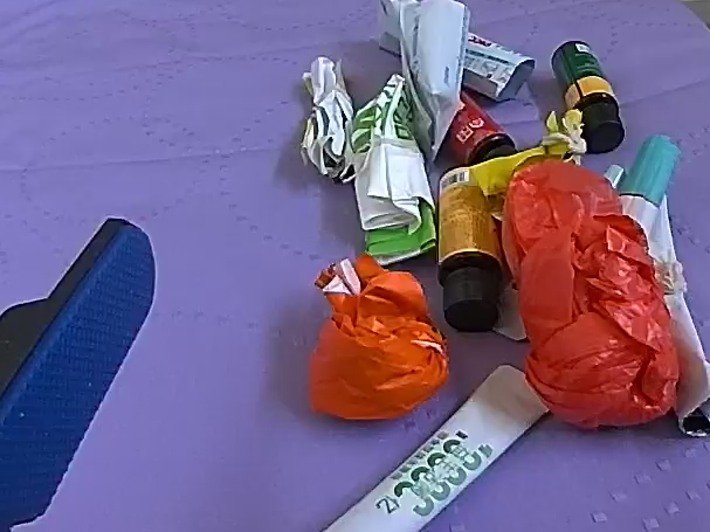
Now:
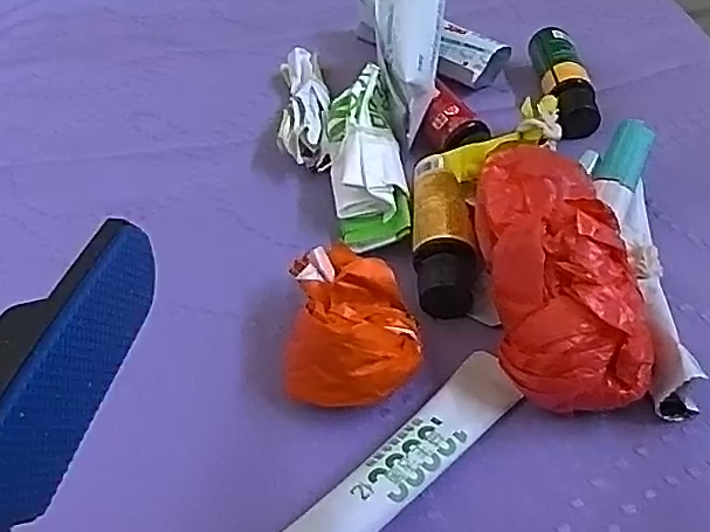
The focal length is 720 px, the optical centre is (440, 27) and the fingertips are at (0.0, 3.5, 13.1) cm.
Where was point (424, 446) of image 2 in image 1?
[449, 459]
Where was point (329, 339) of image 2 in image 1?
[356, 353]
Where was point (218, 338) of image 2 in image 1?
[237, 348]
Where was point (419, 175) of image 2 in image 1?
[444, 188]
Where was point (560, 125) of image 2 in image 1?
[585, 140]
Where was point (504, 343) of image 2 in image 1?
[531, 358]
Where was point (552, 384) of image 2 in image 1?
[578, 399]
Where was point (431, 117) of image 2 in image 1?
[455, 129]
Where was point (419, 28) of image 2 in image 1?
[444, 40]
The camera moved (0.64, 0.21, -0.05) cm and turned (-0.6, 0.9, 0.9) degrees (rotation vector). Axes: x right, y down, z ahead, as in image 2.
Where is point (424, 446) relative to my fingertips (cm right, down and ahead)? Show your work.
In image 1: (449, 459)
Lens distortion: too large to triangulate
Estimated depth ≈ 18.2 cm
Right of the camera ≈ -0.5 cm
Down from the camera ≈ 12.1 cm
From the fingertips = (right, down, depth) - fingertips = (-0.5, 12.1, 18.2) - (0.0, 3.5, 13.1) = (-0.5, 8.6, 5.1) cm
Is that point where the fingertips would close? no
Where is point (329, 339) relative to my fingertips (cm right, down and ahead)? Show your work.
In image 1: (356, 353)
Lens distortion: too large to triangulate
Estimated depth ≈ 19.2 cm
Right of the camera ≈ -3.2 cm
Down from the camera ≈ 9.0 cm
From the fingertips = (right, down, depth) - fingertips = (-3.2, 9.0, 19.2) - (0.0, 3.5, 13.1) = (-3.2, 5.5, 6.1) cm
Is that point where the fingertips would close? no
